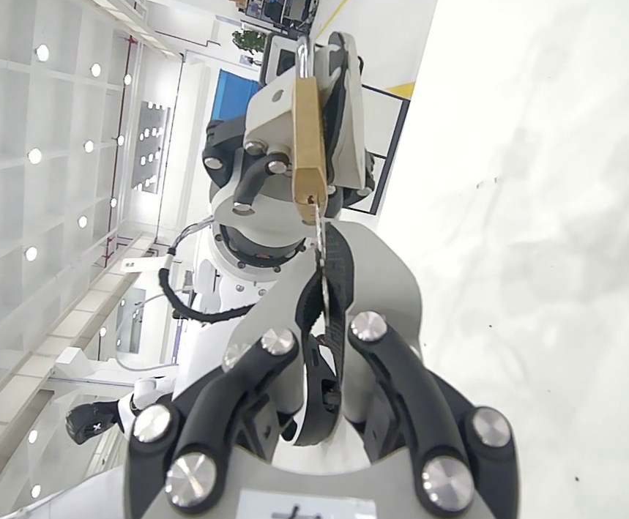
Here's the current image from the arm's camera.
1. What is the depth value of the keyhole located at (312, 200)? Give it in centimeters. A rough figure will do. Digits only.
12
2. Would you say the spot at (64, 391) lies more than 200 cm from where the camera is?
yes
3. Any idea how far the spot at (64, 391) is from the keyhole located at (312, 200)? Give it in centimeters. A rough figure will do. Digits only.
578
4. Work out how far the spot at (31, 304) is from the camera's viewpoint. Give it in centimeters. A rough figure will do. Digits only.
446
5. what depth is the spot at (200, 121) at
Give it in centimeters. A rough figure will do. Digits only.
584
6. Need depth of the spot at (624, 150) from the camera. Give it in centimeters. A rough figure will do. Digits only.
20
